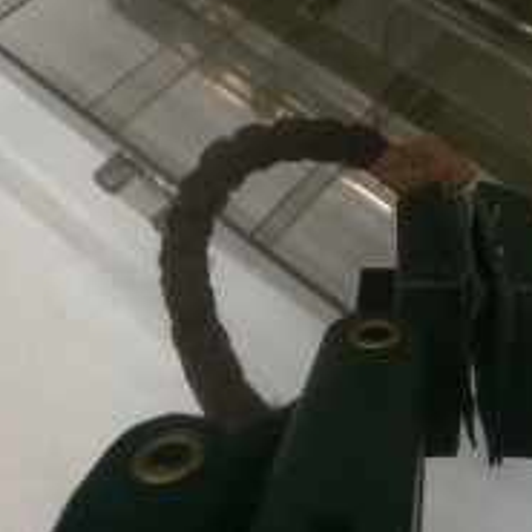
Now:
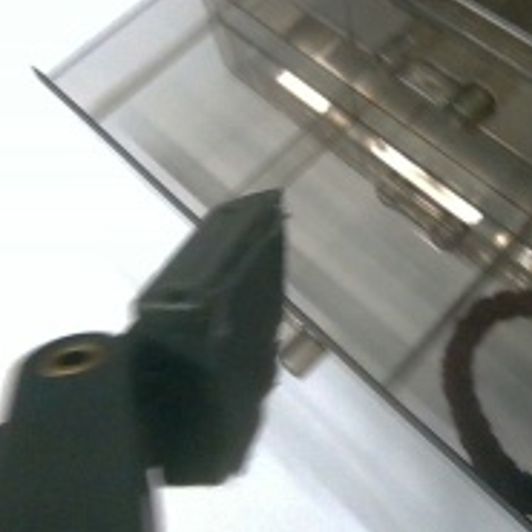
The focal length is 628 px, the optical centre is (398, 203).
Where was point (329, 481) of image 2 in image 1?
hidden
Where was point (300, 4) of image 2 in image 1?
out of view
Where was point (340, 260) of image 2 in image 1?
hidden
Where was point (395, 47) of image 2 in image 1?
out of view
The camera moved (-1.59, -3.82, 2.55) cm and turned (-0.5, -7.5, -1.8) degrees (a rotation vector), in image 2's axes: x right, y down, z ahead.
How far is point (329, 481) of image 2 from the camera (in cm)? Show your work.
Match in image 1: hidden, so can't triangulate
Estimated depth ≈ 19.6 cm
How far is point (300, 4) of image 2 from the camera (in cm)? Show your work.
Match in image 1: out of view, so can't triangulate
Estimated depth ≈ 19.4 cm
